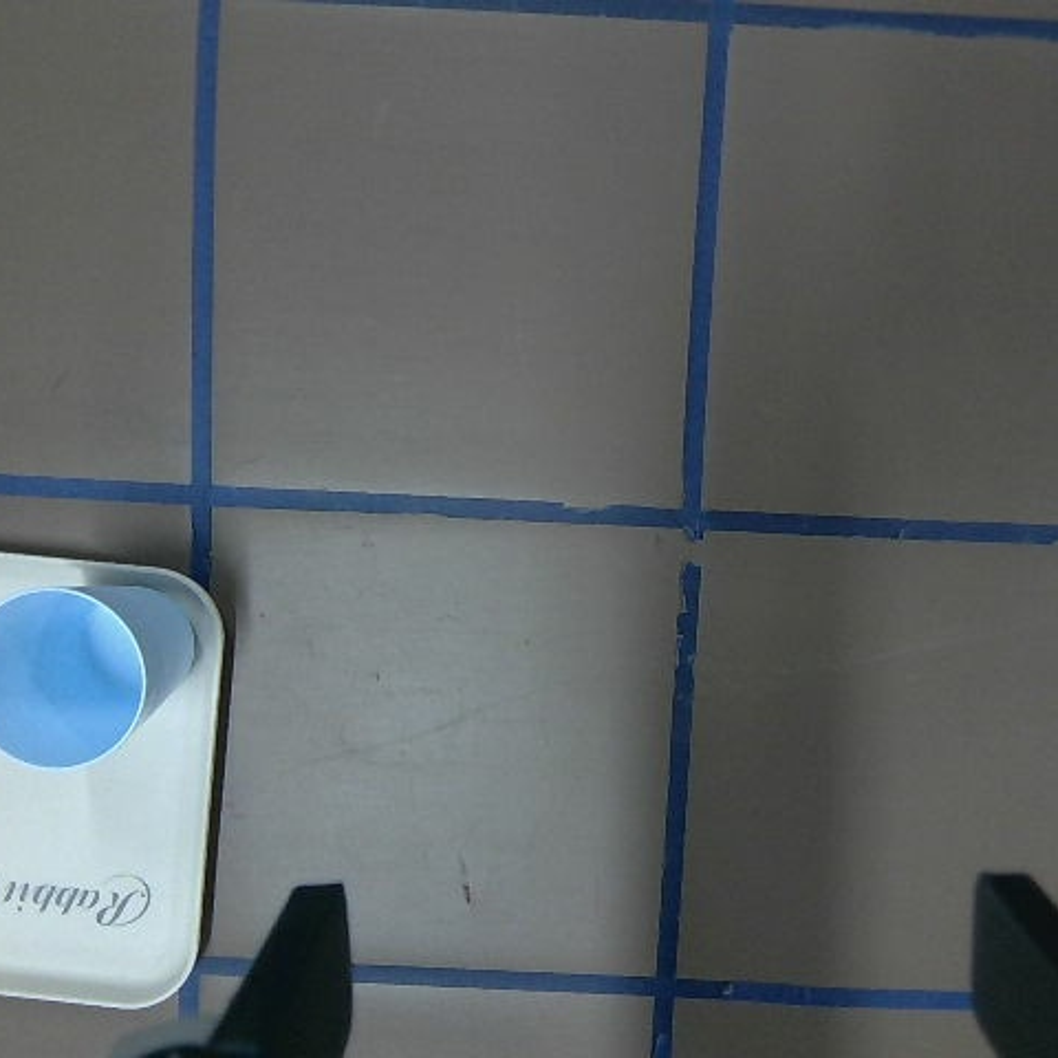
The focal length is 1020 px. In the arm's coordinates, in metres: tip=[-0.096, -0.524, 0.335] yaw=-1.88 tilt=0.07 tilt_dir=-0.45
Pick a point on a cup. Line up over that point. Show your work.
Cup: pixel (69, 666)
Going straight down, the gripper lands at: (601, 620)
Gap right in the image ≈ -0.252 m
Gap up in the image ≈ -0.013 m
Image right, in the arm's axes = (cos(yaw), sin(yaw)) = (cos(-1.88), sin(-1.88)) = (-0.304, -0.953)
Image up, in the arm's axes = (-sin(yaw), cos(yaw)) = (0.953, -0.304)
Move = gap right · image right + gap up · image up = -0.252 · (-0.304, -0.953) + (-0.013) · (0.953, -0.304) = (0.064, 0.244) m
Goal = tip + move = (-0.096, -0.524) + (0.064, 0.244) = (-0.032, -0.280) m
Length of the move = √(0.064² + 0.244²) = 0.252 m
Lined up before the move (within 0.02 m)? 0.252 ≥ 0.02, so no
